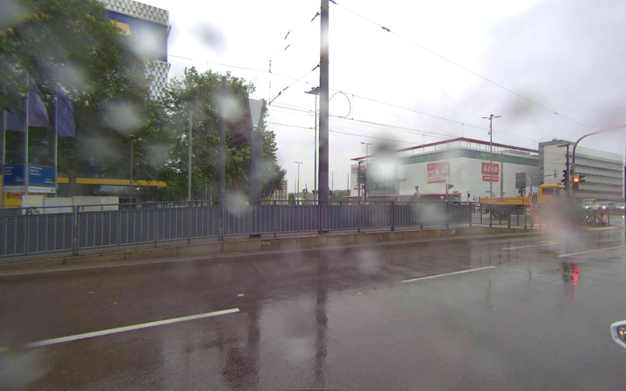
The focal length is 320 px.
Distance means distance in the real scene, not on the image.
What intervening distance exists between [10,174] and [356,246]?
29635mm

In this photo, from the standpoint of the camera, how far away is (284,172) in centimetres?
5982

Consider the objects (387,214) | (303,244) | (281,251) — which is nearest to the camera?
(281,251)

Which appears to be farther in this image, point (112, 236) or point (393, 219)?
point (393, 219)

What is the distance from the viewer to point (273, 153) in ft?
130

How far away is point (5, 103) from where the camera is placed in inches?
864

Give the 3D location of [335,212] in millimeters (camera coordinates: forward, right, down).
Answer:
(9622, 593, 421)

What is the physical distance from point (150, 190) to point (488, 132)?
177 feet

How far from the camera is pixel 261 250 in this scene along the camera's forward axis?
7.79 m

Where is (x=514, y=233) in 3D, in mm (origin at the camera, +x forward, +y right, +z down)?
(13687, 8505, 1466)

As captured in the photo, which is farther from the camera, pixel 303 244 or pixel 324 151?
pixel 324 151

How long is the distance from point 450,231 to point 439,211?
0.81 meters

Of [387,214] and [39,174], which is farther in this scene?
[39,174]

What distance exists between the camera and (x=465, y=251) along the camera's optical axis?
12.7 metres

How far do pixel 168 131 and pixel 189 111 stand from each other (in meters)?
28.0

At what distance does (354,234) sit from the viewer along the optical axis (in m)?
9.73

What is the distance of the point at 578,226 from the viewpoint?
1764 centimetres

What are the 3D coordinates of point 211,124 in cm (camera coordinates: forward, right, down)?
(4312, -1393, -941)

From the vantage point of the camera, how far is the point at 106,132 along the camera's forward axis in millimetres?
34032

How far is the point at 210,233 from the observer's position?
25.1ft

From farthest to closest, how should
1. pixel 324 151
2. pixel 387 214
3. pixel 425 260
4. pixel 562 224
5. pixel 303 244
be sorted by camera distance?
1. pixel 562 224
2. pixel 425 260
3. pixel 387 214
4. pixel 324 151
5. pixel 303 244

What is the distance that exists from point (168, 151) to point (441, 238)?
3259 cm

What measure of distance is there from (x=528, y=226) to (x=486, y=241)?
11.4 ft
